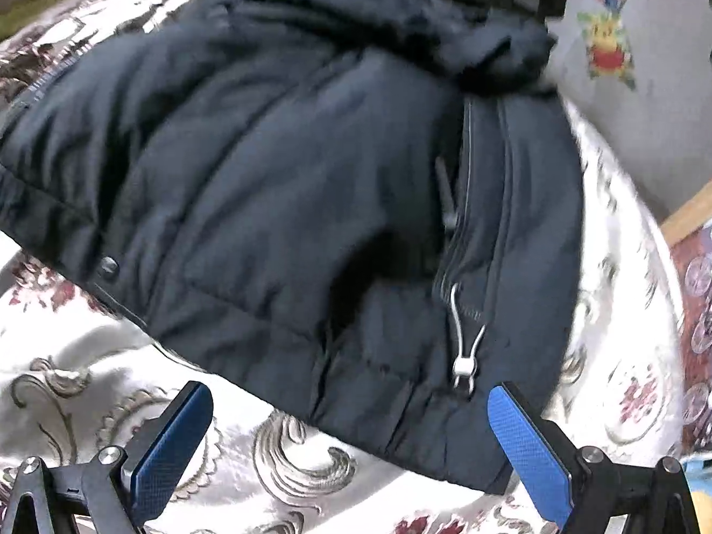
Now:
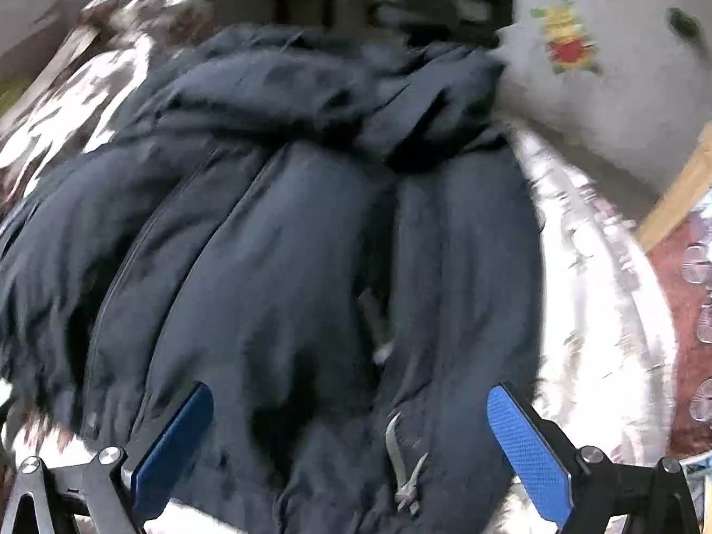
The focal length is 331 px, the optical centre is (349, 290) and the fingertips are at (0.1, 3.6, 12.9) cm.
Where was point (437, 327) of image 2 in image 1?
[499, 210]
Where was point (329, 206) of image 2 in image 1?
[406, 94]
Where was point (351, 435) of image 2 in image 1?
[411, 292]
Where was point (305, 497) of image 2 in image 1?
[354, 358]
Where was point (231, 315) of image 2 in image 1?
[307, 153]
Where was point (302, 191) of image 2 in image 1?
[380, 78]
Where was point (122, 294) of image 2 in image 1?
[181, 127]
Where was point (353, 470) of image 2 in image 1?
[411, 331]
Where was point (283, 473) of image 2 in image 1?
[332, 326]
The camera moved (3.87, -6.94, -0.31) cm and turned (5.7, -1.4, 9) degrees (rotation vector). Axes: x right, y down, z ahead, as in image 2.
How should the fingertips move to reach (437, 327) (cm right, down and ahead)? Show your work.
Match in image 1: (499, 210)
Lens distortion: too large to triangulate
Estimated depth ~ 20.3 cm
Right of the camera = (x - centre x) * depth / focal length = (437 - 349) * 20.3 / 331 = 5.4 cm
Down from the camera = (y - centre y) * depth / focal length = (327 - 290) * 20.3 / 331 = 2.3 cm
From the fingertips = (right, down, depth) - fingertips = (5.4, 2.3, 20.3) - (0.1, 3.6, 12.9) = (5.3, -1.3, 7.4) cm
Would closing now pinch that exact spot? no
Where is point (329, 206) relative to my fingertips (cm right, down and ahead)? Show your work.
Match in image 1: (406, 94)
Lens distortion: too large to triangulate
Estimated depth ~ 21.0 cm
Right of the camera = (x - centre x) * depth / focal length = (329 - 349) * 21.0 / 331 = -1.3 cm
Down from the camera = (y - centre y) * depth / focal length = (206 - 290) * 21.0 / 331 = -5.3 cm
From the fingertips = (right, down, depth) - fingertips = (-1.3, -5.3, 21.0) - (0.1, 3.6, 12.9) = (-1.4, -8.9, 8.1) cm
Would closing now pinch that exact spot? no
